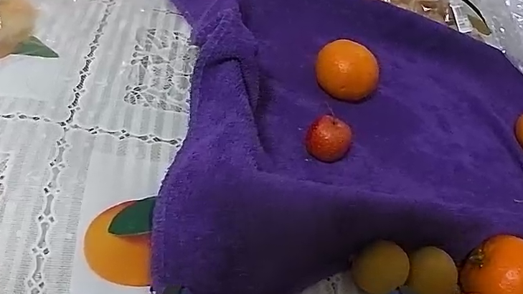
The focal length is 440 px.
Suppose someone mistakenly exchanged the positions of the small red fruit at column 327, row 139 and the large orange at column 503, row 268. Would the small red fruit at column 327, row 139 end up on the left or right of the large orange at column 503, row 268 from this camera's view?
right
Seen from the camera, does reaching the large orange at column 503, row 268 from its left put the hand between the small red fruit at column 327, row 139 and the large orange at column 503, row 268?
yes
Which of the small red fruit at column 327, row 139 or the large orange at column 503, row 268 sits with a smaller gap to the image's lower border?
the large orange
